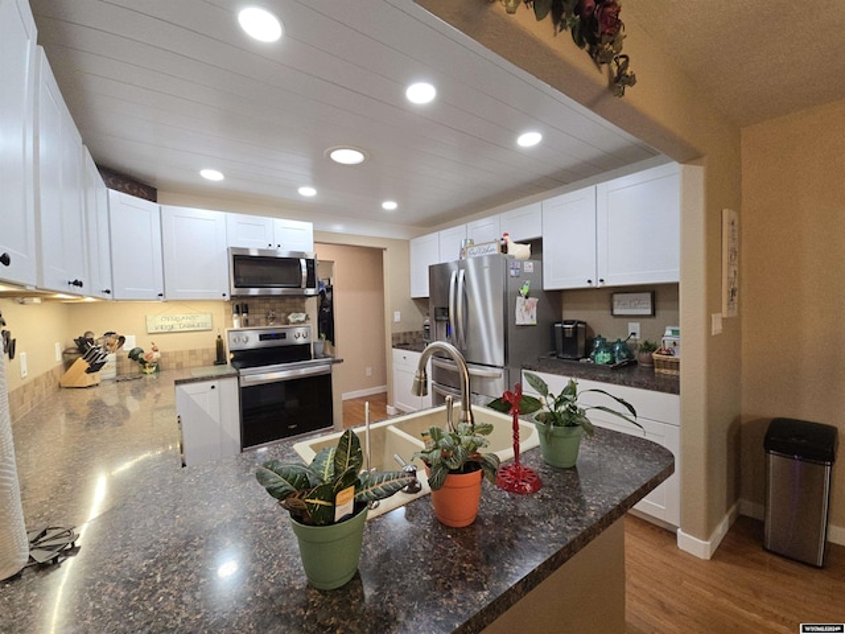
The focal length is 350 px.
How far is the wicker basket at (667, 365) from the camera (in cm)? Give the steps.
Endpoints: (652, 360), (680, 360)
Real span ≈ 16.8 cm
Apparent span = 680 - 652 = 28 px
Depth = focal length · real span / apparent span = 350 · 16.8 / 28 = 210.0 cm
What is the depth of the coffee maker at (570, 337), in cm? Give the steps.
Endpoints: (570, 320), (570, 359)
Real span ≈ 31.2 cm
Apparent span = 359 - 320 = 39 px
Depth = focal length · real span / apparent span = 350 · 31.2 / 39 = 280.0 cm
